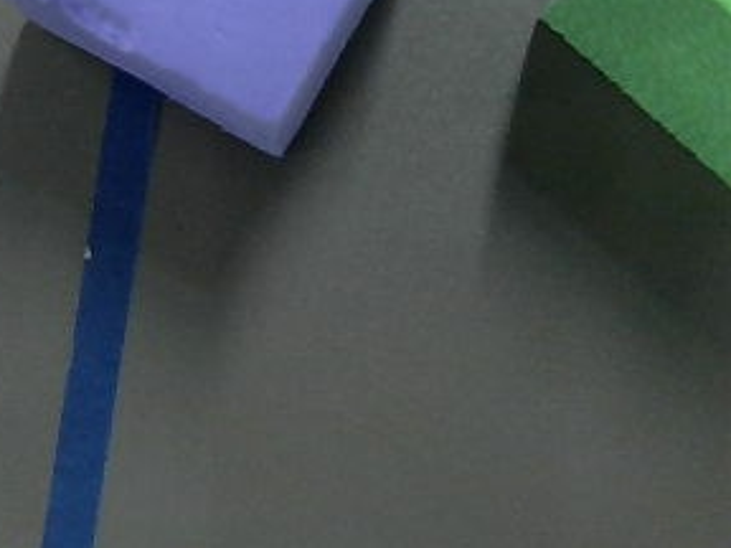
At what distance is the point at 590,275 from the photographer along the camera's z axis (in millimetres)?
230

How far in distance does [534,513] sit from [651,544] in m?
0.022

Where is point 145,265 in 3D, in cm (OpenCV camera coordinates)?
(-4.3, -0.2, 22.5)

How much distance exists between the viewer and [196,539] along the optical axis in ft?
0.741

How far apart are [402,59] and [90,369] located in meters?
0.085

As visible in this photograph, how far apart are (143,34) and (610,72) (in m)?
0.099

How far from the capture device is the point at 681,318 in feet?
0.758

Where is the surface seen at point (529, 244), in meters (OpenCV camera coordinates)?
(0.031, -0.006, 0.229)

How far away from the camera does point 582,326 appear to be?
230mm

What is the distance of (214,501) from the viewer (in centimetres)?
22.6

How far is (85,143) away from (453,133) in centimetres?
7.2

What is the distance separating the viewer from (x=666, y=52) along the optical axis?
19.8 centimetres

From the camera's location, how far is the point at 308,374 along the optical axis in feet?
0.745

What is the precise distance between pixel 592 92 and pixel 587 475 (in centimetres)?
7.3

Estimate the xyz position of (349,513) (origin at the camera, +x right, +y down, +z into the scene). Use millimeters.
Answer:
(-3, 45, 228)

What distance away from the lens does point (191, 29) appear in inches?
6.59

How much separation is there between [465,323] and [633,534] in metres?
0.050

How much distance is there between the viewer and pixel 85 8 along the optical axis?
0.168m
